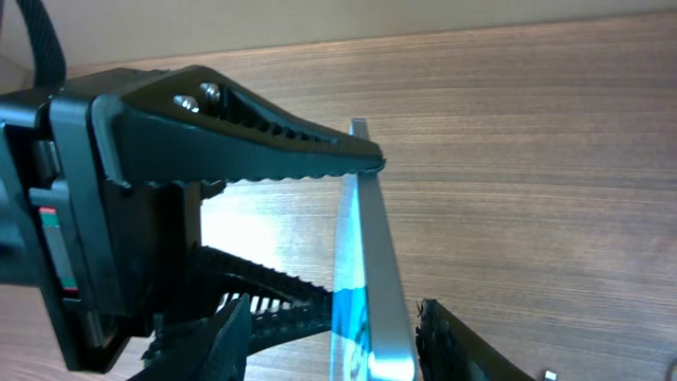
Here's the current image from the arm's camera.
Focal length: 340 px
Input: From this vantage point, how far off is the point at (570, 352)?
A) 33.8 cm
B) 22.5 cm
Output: A
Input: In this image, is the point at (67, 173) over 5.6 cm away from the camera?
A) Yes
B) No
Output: A
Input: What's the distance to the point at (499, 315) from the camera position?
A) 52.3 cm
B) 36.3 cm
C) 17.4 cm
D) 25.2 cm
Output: B
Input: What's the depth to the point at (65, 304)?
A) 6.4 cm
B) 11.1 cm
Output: B
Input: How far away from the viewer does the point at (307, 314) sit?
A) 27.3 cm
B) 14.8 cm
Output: B
